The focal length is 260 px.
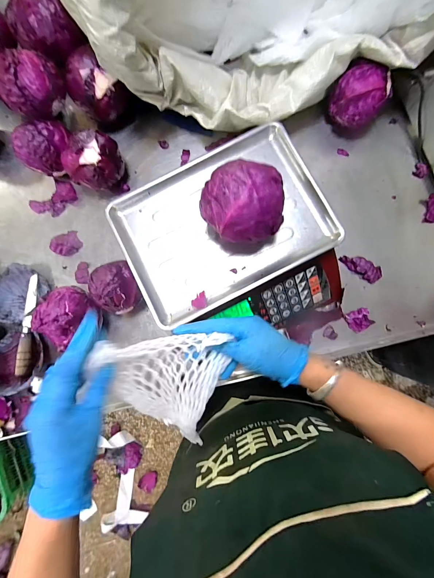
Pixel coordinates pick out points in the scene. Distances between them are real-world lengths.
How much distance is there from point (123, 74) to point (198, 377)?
0.500m

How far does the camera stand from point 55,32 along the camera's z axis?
0.489 metres

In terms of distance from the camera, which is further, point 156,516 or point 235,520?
point 156,516

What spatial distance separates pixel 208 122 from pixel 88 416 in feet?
1.786

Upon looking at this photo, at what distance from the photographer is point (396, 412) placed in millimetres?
304

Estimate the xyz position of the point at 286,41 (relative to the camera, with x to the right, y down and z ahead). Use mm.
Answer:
(140, -499, 532)

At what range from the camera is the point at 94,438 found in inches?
10.49

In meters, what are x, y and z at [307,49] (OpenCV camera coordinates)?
(0.174, -0.461, 0.508)

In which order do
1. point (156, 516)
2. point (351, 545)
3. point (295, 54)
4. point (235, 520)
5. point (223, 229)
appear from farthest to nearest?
point (295, 54)
point (223, 229)
point (156, 516)
point (235, 520)
point (351, 545)

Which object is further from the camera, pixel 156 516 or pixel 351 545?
pixel 156 516

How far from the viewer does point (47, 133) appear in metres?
0.519

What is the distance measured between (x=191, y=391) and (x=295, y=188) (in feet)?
1.176

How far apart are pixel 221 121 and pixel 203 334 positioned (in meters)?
0.436

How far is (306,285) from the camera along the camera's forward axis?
0.476 metres

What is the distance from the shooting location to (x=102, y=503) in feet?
4.034

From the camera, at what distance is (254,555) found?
0.195 meters

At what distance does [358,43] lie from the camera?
0.450 m

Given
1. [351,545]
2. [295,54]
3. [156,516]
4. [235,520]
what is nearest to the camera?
[351,545]

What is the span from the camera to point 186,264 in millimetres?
444

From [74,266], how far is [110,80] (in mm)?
379

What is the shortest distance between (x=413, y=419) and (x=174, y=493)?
281 millimetres

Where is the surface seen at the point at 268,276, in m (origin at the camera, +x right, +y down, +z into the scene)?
(0.084, -0.021, 0.428)
